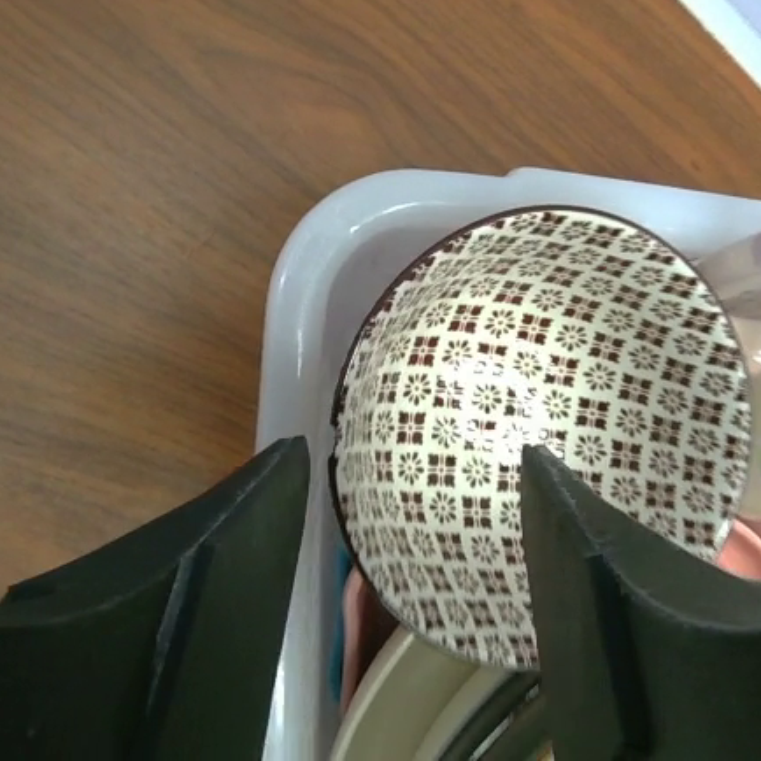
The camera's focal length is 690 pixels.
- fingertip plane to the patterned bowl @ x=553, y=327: 0.065 m
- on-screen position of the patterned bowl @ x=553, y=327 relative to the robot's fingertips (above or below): above
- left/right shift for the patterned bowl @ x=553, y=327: 0.041 m to the right
